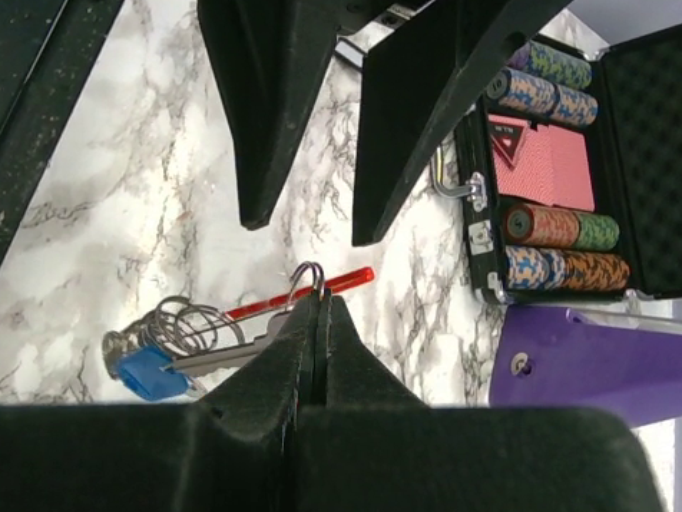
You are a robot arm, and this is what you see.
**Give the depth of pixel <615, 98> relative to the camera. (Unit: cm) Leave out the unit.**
64.8

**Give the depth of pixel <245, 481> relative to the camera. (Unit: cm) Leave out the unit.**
4.9

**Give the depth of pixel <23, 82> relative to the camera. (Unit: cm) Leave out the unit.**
35.8

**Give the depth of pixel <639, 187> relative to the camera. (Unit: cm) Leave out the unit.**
62.5

